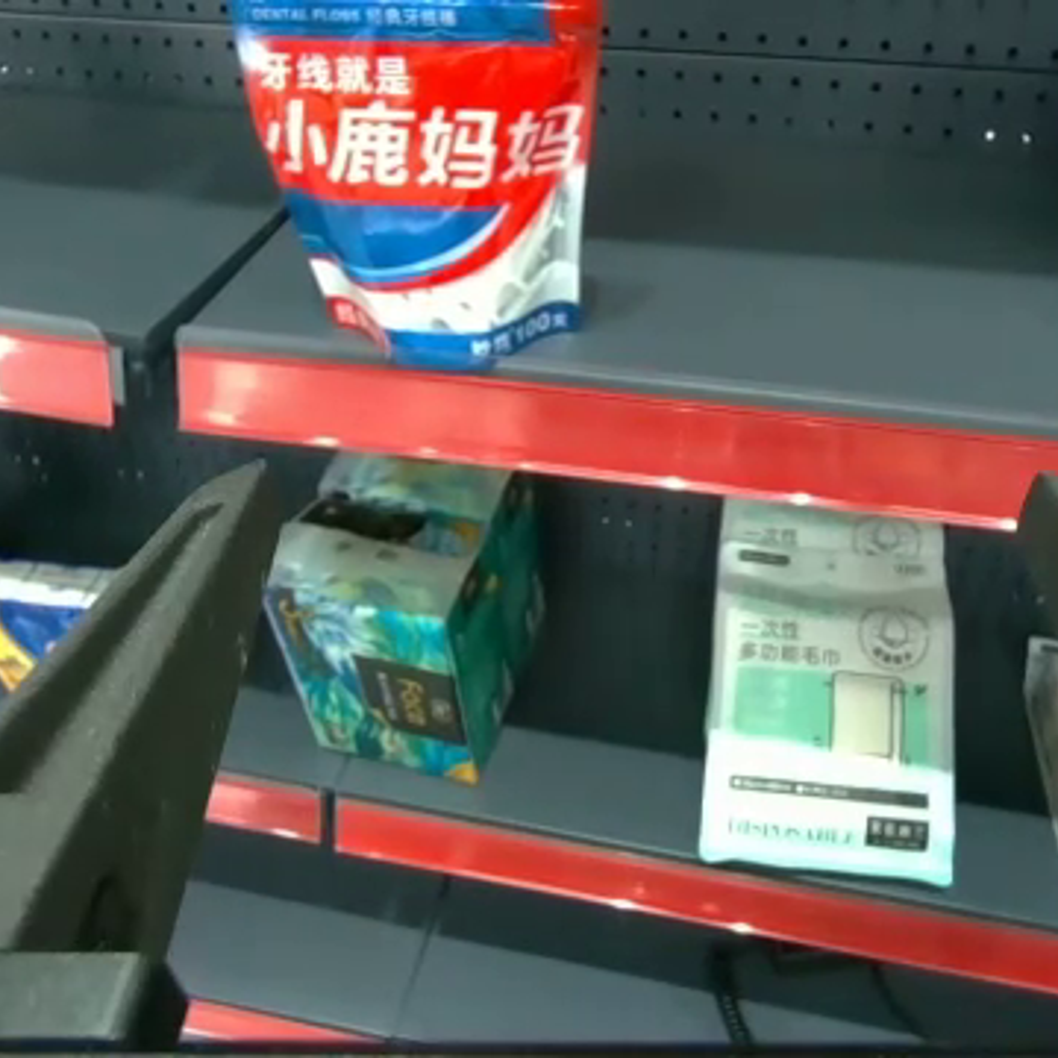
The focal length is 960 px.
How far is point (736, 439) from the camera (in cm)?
42.6
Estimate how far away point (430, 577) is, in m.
0.67
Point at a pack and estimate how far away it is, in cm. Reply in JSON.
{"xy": [424, 98], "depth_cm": 38.1}
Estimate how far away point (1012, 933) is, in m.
0.66
